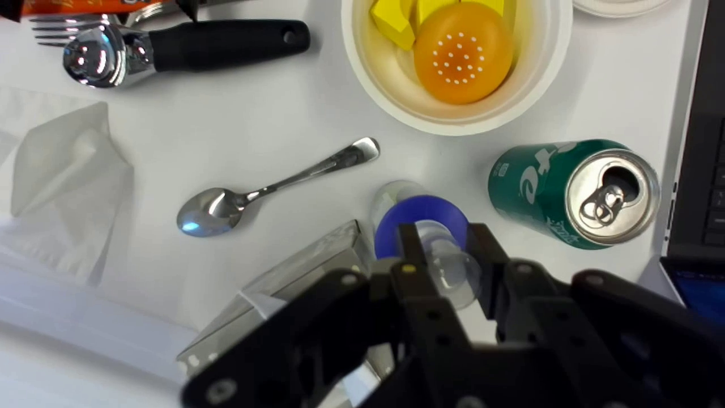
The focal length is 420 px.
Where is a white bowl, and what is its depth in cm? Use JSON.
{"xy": [381, 61], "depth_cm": 31.9}
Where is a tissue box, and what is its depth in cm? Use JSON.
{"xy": [338, 251], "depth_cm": 22.8}
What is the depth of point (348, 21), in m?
0.277
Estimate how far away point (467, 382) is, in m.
0.074
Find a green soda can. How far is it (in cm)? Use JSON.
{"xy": [575, 188], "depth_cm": 23.2}
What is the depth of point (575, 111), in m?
0.347
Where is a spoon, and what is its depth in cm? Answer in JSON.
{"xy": [210, 214], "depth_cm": 34.0}
